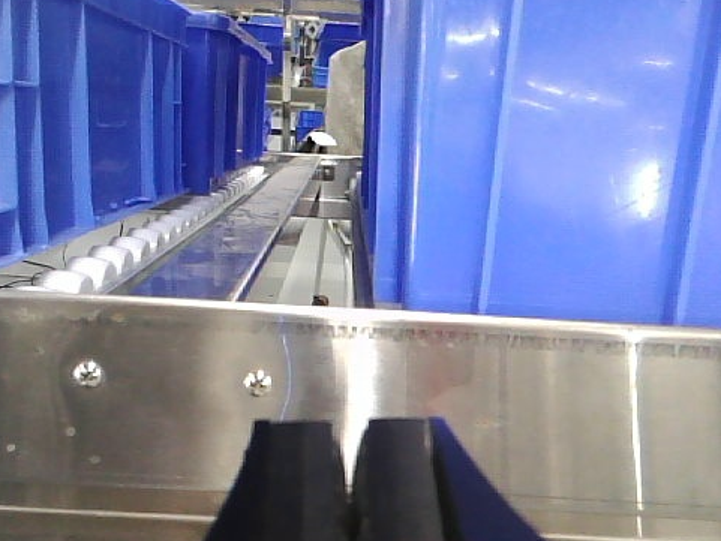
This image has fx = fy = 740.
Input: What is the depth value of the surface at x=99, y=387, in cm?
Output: 25.3 cm.
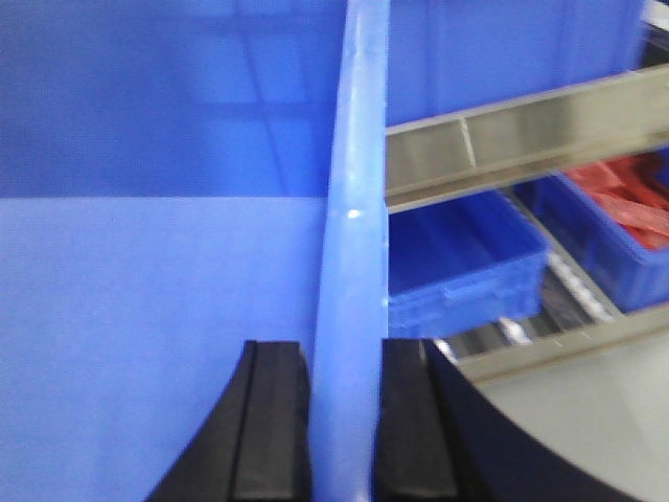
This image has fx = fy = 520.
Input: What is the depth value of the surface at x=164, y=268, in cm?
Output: 31.6 cm.
